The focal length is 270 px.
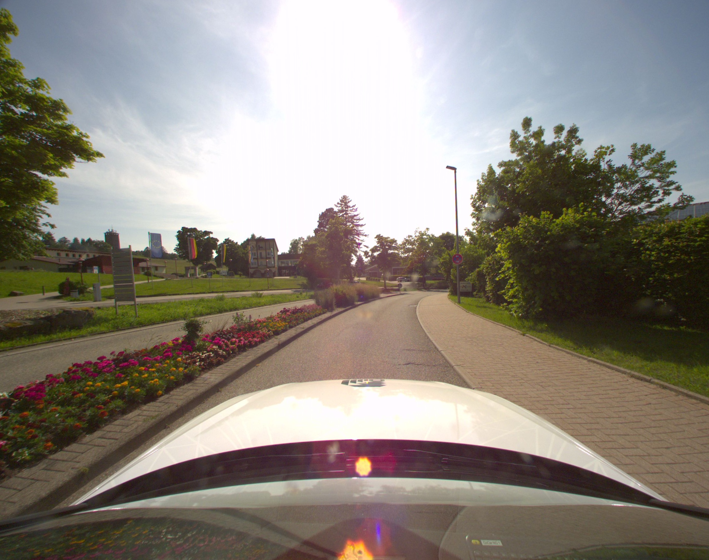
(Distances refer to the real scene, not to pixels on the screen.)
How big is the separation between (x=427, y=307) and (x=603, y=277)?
7621mm

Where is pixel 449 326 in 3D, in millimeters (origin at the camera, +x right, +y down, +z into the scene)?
(2794, 1471, 8277)

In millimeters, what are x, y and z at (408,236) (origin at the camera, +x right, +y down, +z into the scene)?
(13418, -11467, 72836)

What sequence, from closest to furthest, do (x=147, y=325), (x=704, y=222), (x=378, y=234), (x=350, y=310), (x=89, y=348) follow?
1. (x=704, y=222)
2. (x=89, y=348)
3. (x=147, y=325)
4. (x=350, y=310)
5. (x=378, y=234)

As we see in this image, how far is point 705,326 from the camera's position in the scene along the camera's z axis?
553 centimetres

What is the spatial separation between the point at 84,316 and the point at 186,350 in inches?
272

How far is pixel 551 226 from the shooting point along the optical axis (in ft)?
20.5

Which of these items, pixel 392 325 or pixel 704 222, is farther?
pixel 392 325

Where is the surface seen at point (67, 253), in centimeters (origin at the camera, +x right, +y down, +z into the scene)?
(-7209, -619, 6560)

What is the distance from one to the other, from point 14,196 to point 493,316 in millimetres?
15822

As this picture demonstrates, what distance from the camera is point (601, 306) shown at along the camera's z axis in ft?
26.5

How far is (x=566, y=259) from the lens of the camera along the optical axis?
6655 millimetres

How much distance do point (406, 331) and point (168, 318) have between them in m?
9.62

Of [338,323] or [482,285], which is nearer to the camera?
[338,323]

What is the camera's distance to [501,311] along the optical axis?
10.2m

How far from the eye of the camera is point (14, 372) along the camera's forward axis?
493cm

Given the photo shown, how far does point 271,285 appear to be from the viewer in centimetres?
5073

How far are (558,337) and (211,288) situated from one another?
1720 inches

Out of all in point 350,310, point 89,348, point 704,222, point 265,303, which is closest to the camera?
point 704,222

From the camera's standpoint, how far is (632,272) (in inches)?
268

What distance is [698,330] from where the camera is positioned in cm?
544

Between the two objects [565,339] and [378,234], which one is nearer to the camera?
[565,339]

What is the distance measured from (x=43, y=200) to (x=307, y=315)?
929 centimetres
